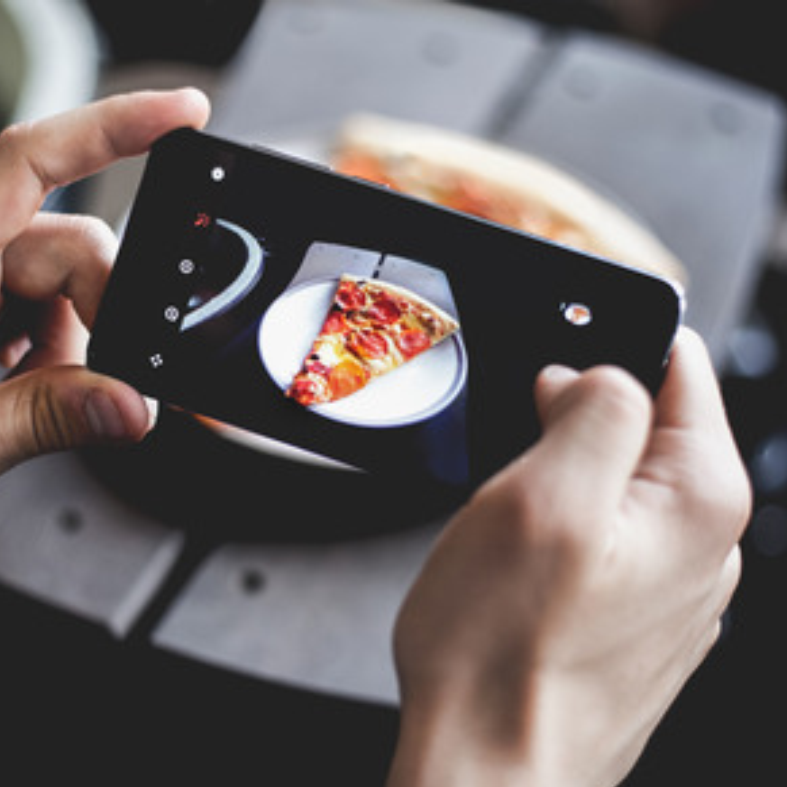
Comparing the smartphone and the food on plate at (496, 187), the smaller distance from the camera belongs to the smartphone.
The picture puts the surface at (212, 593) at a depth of 48.6 centimeters.
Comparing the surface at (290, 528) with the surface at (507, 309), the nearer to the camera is the surface at (507, 309).
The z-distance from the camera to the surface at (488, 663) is 35.0 centimeters.
